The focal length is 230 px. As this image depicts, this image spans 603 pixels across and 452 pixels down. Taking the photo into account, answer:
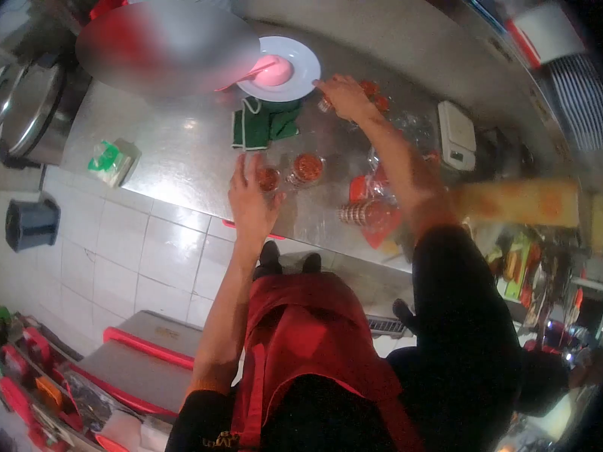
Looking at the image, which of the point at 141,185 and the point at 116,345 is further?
the point at 116,345

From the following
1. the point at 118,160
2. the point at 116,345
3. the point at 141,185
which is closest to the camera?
the point at 118,160

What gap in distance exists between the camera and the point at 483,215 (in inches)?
23.98

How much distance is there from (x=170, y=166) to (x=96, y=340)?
1717mm

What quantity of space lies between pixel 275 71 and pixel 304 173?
0.31m

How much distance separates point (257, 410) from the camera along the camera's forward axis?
213 mm

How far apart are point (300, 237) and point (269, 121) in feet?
0.94

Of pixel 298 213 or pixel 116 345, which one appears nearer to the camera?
pixel 298 213

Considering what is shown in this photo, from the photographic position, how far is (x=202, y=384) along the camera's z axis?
259mm

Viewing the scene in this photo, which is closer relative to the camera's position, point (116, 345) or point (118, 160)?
point (118, 160)

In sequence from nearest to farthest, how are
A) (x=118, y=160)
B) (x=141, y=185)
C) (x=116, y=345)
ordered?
1. (x=118, y=160)
2. (x=141, y=185)
3. (x=116, y=345)

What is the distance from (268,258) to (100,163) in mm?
1076

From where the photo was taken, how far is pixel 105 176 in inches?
16.46

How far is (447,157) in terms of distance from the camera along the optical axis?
610 mm

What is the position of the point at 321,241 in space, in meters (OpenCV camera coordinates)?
(0.048, 0.037, 0.569)

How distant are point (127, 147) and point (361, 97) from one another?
576 mm

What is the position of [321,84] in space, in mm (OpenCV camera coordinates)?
(54, -331, 472)

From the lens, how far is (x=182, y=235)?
1.32 meters

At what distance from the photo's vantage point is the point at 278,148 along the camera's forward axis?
0.53 m

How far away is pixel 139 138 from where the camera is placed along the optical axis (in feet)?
1.53

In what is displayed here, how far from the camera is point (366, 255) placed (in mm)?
588

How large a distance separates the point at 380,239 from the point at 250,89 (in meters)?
0.50

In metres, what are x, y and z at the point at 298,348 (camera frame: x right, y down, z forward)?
(-0.002, 0.193, 0.330)
